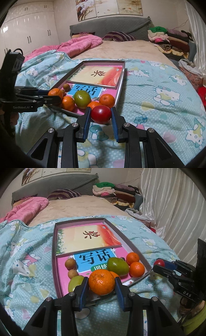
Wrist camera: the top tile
Range to the red fruit at (101, 114)?

It's about 10.2cm away.

How far does the light-blue cartoon-print quilt at (156, 92) lie from the point of view of this shot?

About 20.7cm from the camera.

For the pink blanket at (79, 45) and the surface at (103, 157), which is farther from the camera?

I'd go with the pink blanket at (79, 45).

How big is the depth gap between the surface at (92, 57) and the surface at (41, 87)?

By about 25.7cm.

How far into the scene is the surface at (49, 42), counting from the camera?

The surface at (49, 42) sits about 201.2cm away.

How far does the surface at (77, 72) lie from the point of view of this shot?

Its depth is about 36.4cm.

What's the z-distance of the surface at (153, 76) from the camera?

The camera is 29.1cm from the surface at (153, 76).

